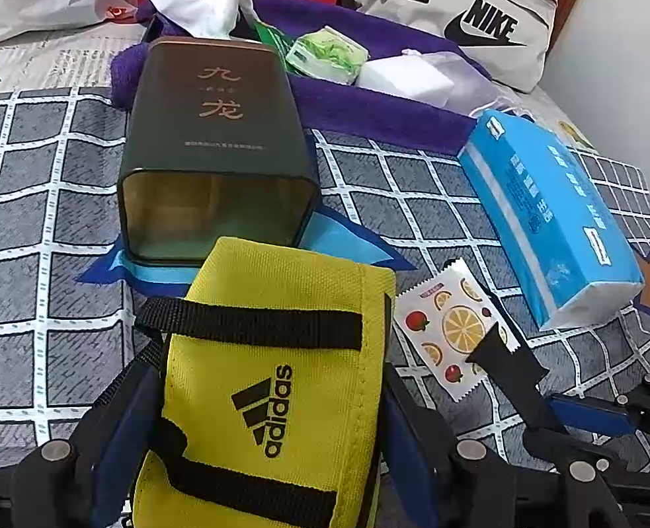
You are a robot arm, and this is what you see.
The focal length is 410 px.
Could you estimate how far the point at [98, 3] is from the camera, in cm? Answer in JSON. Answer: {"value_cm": 28.7}
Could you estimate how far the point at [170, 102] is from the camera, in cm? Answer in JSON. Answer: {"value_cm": 15.8}
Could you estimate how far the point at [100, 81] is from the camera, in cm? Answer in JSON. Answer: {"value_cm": 25.3}
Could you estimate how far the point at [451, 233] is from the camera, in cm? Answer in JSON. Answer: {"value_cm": 25.9}
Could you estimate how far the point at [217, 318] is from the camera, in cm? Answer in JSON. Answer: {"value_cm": 10.9}
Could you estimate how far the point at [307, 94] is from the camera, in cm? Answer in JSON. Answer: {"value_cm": 25.1}
